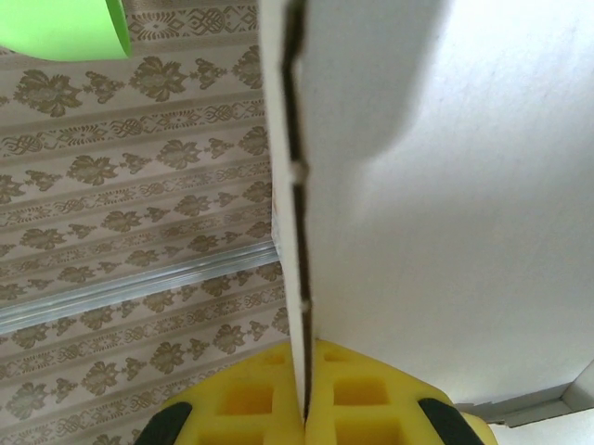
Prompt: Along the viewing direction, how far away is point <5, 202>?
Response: ~0.559 m

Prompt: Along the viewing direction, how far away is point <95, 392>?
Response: ~0.727 m

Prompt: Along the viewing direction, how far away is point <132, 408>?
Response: ~0.716 m

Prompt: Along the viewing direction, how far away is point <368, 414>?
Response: ~0.061 m

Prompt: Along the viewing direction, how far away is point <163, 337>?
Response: ~0.798 m

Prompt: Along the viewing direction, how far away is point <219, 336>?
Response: ~0.809 m

